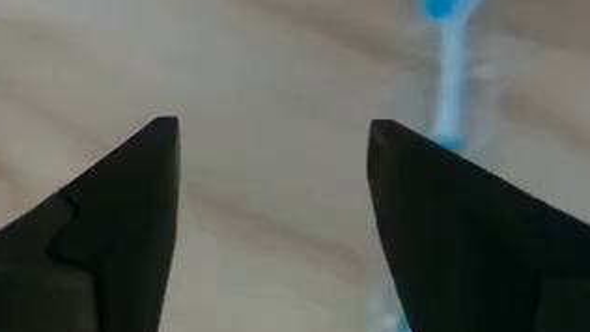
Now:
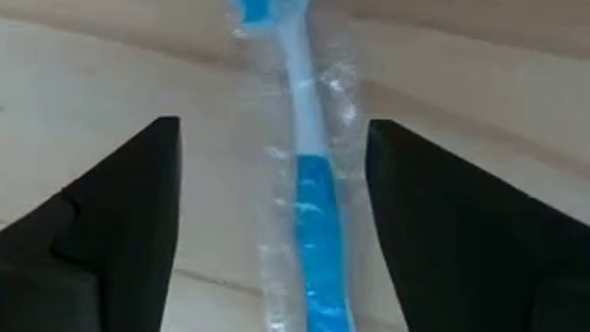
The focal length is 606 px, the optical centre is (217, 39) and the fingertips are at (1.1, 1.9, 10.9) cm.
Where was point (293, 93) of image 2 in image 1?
[440, 84]
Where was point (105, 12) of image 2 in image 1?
out of view
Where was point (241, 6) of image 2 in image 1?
[429, 1]
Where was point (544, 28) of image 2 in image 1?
out of view
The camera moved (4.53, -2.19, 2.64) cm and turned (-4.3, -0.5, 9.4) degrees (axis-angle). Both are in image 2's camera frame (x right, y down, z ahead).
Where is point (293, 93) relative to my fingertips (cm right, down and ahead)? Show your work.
In image 1: (440, 84)
Lens distortion: small
Corrected for the turn = (440, 84) rotated by (4.3, 0.5, -9.4) degrees = (447, 1)
Disparity in x = 447 - 293 = 154 px
Pixels from centre = 447 - 217 = 230 px
Depth = (focal length * move right - pixels from centre * move ahead) / disparity = (606 * 4.53 - 230 * 2.64) / 154 = (2745.18 - 607.2) / 154 = 2137.98 / 154 = 13.9 cm
Right of the camera = (x - centre x) * depth / focal length = (293 - 217) * 13.9 / 606 = 1.7 cm
Down from the camera = (y - centre y) * depth / focal length = (93 - 39) * 13.9 / 606 = 1.2 cm
From the fingertips = (right, down, depth) - fingertips = (1.7, 1.2, 13.9) - (1.1, 1.9, 10.9) = (0.6, -0.7, 3.0) cm
Between the fingers? no
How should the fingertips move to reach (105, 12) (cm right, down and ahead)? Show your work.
In image 1: out of view, so can't triangulate
Estimated depth ≈ 14.1 cm
Right of the camera = (x - centre x) * depth / focal length = (105 - 217) * 14.1 / 606 = -2.6 cm
Down from the camera = (y - centre y) * depth / focal length = (12 - 39) * 14.1 / 606 = -0.6 cm
From the fingertips = (right, down, depth) - fingertips = (-2.6, -0.6, 14.1) - (1.1, 1.9, 10.9) = (-3.7, -2.5, 3.2) cm
Between the fingers? no
